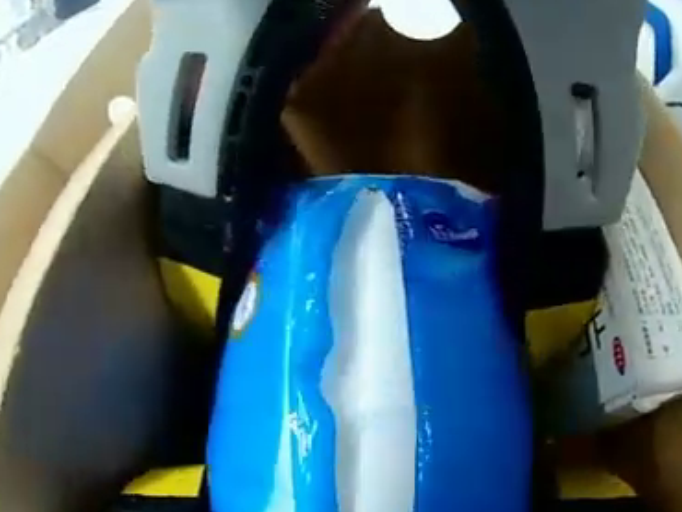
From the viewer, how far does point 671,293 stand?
0.252 ft

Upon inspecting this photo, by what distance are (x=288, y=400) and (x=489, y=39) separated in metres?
0.085

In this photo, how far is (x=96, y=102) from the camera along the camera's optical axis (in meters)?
0.169

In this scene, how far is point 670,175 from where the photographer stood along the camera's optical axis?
0.093 m

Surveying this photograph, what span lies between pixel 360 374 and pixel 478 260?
43 millimetres

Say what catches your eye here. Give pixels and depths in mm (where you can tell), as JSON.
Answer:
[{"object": "white printed paper packet", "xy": [651, 308], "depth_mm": 77}, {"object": "open cardboard shoe box", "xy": [6, 409]}, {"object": "blue plastic tissue pack", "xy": [376, 428], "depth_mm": 73}]

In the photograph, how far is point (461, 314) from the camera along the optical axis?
85 millimetres

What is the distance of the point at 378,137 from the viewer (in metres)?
0.166

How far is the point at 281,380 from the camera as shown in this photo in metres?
0.079

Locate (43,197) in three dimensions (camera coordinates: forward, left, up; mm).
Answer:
(175, 171, 39)

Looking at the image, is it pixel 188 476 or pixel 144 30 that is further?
pixel 144 30

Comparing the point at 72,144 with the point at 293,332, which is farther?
the point at 72,144

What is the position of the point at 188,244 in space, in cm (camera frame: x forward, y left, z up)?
(10.3, 4.2, 0.4)

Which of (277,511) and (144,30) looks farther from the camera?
(144,30)

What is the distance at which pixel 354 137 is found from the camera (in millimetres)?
167

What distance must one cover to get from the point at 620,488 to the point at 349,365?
0.259 ft

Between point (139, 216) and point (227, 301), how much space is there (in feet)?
0.119

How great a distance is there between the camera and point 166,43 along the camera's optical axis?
7.2cm
